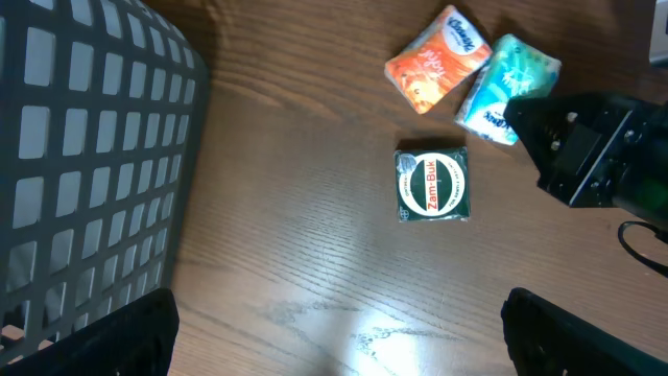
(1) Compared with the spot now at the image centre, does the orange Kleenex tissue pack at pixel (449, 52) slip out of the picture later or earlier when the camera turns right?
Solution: Later.
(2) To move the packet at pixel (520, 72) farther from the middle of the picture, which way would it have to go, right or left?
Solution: Right.
